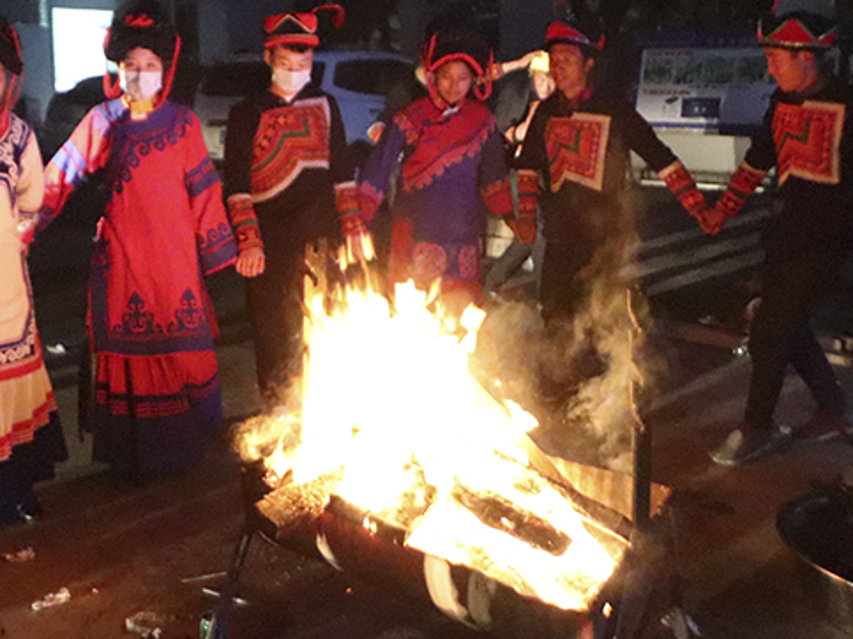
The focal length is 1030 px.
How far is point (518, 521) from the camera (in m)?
2.96
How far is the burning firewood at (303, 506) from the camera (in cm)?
317.0
